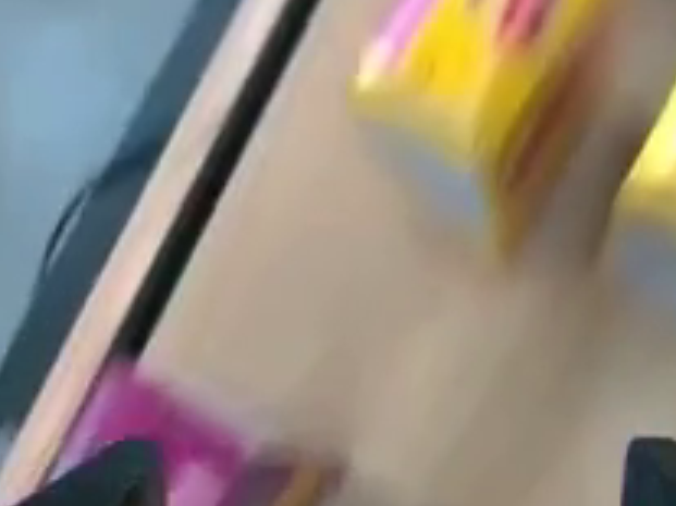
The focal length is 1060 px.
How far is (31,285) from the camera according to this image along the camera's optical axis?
128.7 cm

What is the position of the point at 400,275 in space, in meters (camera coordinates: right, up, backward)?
(0.020, -0.008, -0.354)

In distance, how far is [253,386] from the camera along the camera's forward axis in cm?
35.5

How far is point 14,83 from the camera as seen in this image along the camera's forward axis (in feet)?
4.449

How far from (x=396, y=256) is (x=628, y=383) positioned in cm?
8.5

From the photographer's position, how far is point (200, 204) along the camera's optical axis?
38.6 cm

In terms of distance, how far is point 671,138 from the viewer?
8.92 inches

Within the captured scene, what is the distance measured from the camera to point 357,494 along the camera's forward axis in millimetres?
342

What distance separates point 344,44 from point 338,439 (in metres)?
0.137

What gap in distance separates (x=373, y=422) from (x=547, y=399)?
56 millimetres

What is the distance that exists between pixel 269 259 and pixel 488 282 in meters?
0.074

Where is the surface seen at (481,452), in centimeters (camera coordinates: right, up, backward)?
(4.6, -6.4, -33.8)

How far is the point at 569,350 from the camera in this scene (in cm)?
34.0

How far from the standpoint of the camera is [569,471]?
332 mm

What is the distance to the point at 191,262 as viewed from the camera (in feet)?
1.221

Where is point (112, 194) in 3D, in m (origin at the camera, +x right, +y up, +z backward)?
(-0.276, 0.070, -1.291)

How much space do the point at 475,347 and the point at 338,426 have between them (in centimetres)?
5.2
